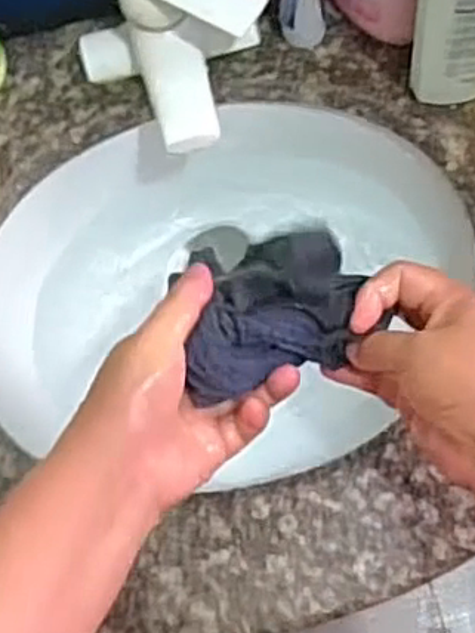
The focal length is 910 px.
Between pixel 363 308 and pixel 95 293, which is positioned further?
pixel 95 293

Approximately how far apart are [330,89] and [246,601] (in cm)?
35.4

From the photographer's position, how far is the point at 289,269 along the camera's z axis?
18.56 inches

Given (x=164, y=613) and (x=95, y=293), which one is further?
(x=95, y=293)

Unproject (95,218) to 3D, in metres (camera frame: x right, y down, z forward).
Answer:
(-0.113, -0.080, 0.739)

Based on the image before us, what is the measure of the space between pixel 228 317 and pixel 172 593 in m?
0.185

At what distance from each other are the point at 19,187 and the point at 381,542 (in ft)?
1.138

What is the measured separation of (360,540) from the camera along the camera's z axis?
55.9 centimetres

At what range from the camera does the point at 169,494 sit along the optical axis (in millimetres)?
444

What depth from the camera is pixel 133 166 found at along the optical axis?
28.82 inches

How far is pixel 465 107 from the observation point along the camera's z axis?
63.1 cm

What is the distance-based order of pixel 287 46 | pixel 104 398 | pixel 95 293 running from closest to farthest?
pixel 104 398 → pixel 287 46 → pixel 95 293

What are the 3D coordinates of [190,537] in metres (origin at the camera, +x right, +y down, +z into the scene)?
(-0.028, 0.133, 0.569)

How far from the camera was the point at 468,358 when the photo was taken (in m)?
0.422

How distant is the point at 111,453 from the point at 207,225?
0.357 meters

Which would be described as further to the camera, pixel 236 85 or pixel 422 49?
pixel 236 85

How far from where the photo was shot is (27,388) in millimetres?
722

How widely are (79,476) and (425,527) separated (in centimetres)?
23.9

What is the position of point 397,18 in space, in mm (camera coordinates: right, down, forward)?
(109, -205, 601)

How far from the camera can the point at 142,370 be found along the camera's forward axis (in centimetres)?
44.8

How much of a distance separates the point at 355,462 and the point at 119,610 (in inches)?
6.50

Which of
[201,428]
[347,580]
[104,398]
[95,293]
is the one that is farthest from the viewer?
[95,293]

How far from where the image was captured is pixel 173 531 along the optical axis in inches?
22.45
